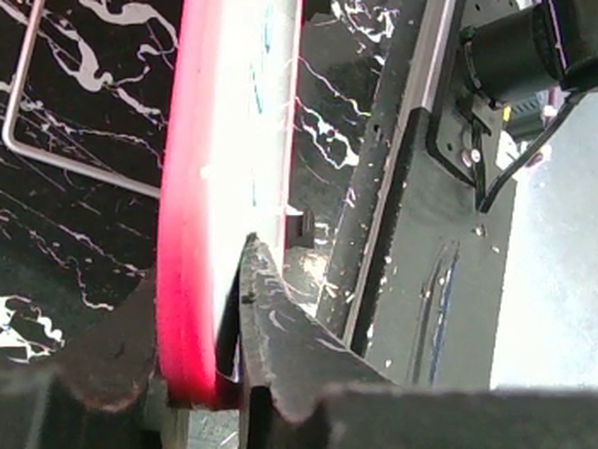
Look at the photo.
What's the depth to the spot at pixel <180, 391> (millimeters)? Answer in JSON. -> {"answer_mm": 84}
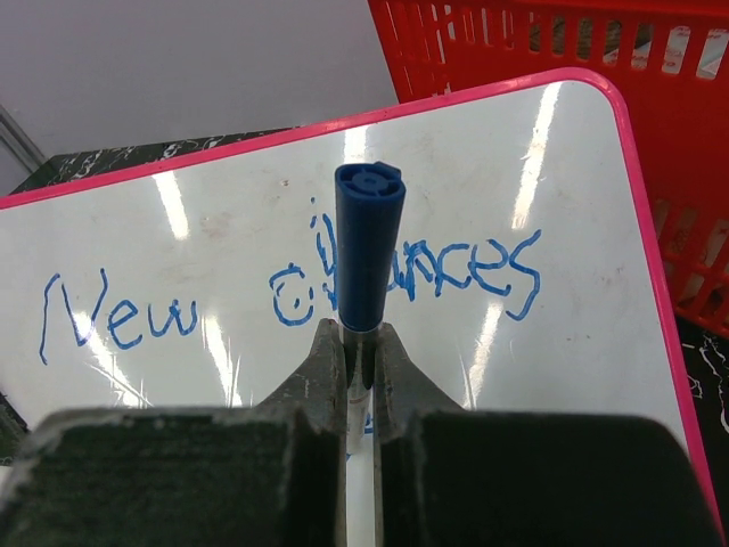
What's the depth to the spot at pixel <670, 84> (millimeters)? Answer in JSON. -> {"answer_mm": 226}
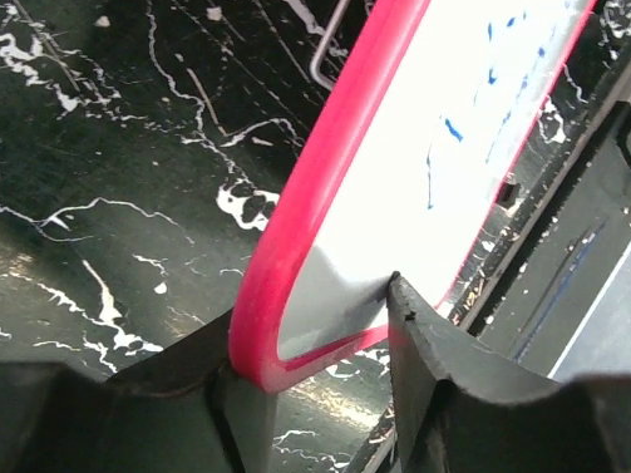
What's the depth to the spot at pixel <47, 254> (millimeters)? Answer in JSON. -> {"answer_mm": 223}
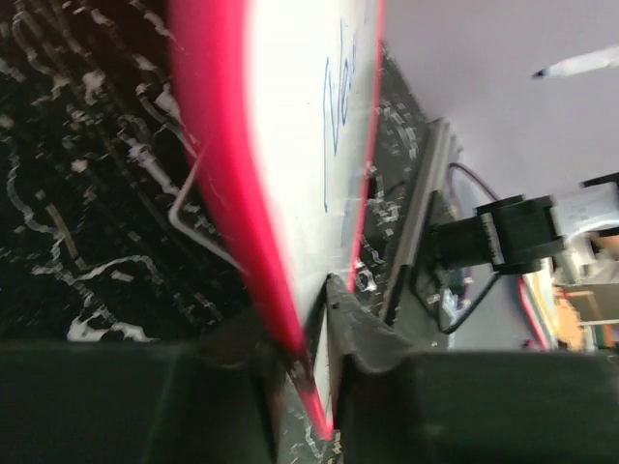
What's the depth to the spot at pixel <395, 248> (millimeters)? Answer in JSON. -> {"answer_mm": 454}
